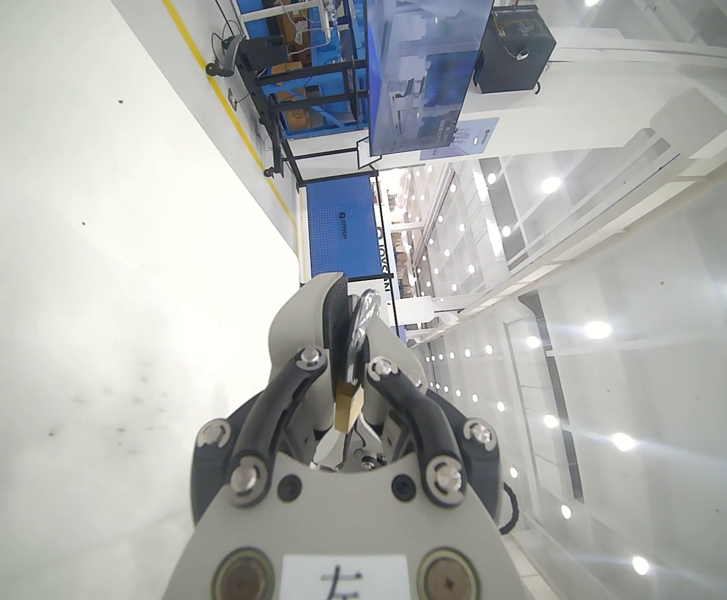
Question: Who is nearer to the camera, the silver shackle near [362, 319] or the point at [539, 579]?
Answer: silver shackle near [362, 319]

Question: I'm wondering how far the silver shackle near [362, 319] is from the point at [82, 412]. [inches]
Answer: 7.9

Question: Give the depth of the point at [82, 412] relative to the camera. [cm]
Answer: 16.8

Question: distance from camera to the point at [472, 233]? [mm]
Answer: 7025

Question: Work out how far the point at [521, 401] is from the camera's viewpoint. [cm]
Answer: 655.6

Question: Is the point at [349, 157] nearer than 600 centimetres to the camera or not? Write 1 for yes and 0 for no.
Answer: 1

